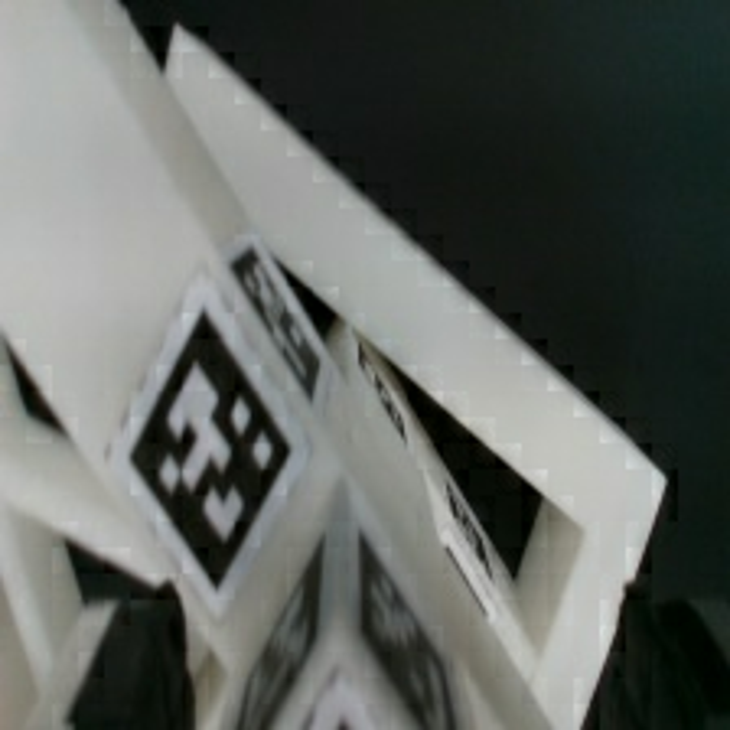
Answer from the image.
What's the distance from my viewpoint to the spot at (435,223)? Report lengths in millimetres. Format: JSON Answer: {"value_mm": 178}
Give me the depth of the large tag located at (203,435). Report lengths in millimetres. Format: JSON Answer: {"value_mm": 87}
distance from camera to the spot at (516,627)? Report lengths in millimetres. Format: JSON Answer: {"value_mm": 169}
